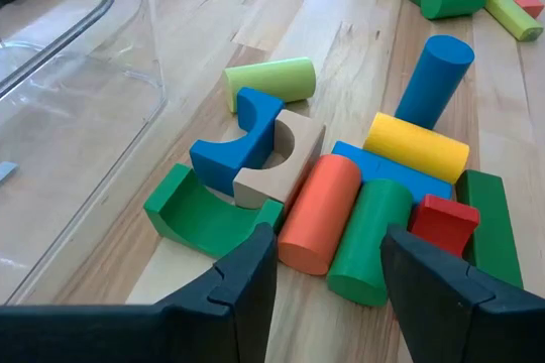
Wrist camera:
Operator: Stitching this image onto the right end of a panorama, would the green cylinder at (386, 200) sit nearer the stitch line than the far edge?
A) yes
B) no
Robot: B)
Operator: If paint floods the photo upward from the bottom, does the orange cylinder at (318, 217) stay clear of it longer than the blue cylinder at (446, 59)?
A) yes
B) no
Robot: B)
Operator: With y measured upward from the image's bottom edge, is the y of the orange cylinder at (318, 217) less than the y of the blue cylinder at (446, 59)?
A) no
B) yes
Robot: B)
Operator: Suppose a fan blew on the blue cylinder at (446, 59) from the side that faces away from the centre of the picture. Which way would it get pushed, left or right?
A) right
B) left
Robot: B)
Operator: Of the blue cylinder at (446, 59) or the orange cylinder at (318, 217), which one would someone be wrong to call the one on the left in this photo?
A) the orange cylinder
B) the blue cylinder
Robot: B)
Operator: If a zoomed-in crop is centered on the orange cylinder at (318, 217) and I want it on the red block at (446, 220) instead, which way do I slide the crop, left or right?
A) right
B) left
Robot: A)
